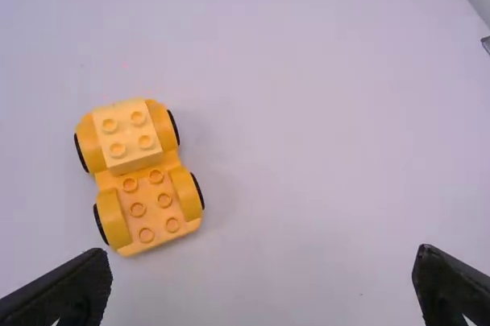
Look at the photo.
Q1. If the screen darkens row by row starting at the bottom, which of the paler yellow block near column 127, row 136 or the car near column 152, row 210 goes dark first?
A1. the car

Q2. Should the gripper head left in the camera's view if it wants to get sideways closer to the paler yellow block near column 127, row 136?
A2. yes

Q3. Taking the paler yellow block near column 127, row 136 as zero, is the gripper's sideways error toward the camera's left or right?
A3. right

